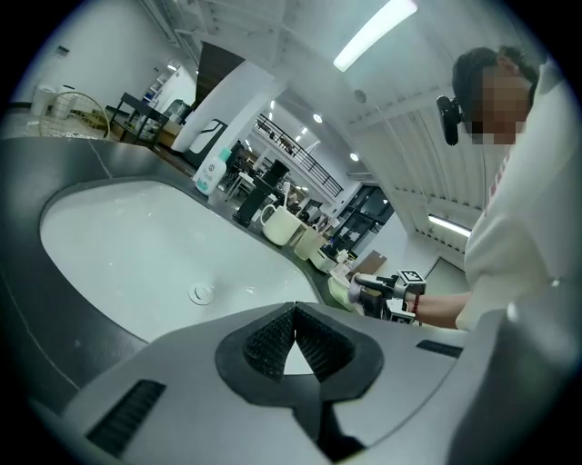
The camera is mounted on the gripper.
Depth comparison between the surface at x=237, y=238 and the surface at x=305, y=173: which is farther?
The surface at x=305, y=173.
Depth check: is the surface at x=389, y=206 in front of the surface at x=201, y=189 from the camera's point of view? Return a boolean.
false
The surface at x=268, y=116 or the surface at x=231, y=217, farther from camera?
The surface at x=268, y=116 lies farther out.
What is the depth value of the surface at x=269, y=153? No need to be exact.
It's about 7.0 m away.
what is distance between the surface at x=237, y=238 and the surface at x=305, y=173
No need to be exact.
It comes to 8.1 m.
